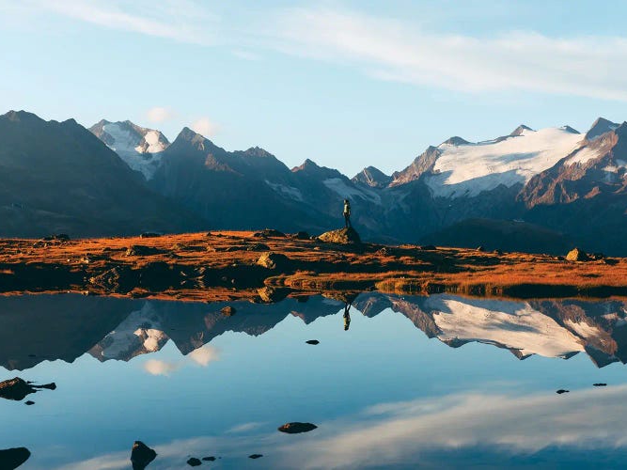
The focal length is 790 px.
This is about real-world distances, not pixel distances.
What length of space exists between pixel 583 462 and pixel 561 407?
1020 centimetres

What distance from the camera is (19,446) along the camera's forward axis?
1478 inches

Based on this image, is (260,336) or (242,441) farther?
(260,336)

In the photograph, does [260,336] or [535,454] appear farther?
[260,336]

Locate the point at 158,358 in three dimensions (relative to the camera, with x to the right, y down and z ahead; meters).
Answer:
(-12.03, 9.60, 61.39)

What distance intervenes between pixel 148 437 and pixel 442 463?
14.4 metres

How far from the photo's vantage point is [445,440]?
38.5 m

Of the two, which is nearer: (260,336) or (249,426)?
(249,426)

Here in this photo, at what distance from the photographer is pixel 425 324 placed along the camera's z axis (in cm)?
7862

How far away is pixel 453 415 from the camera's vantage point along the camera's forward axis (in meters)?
43.2

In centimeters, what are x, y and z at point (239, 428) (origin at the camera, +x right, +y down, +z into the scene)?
(-382, 995, 4067)

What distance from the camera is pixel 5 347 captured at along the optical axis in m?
64.5

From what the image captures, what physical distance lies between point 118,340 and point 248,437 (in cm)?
3426

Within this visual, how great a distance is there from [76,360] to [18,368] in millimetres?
5144

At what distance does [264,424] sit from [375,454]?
7.30 metres

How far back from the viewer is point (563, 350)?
6606 cm

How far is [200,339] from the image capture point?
69.1 metres

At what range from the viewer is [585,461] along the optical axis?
3556cm

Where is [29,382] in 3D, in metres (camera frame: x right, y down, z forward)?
(-18.57, 9.63, 51.91)

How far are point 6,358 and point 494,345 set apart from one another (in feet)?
131

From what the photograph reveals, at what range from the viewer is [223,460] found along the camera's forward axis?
3564cm
